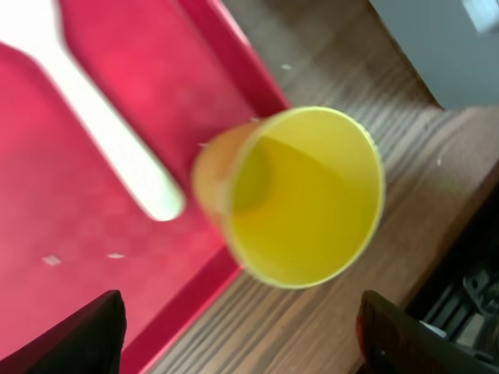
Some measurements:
[request] Tell me whether the spoon is left or right of the end effector.
[reply] left
[request] camera view, up or down, to get the fingers pointed at the spoon
[reply] up
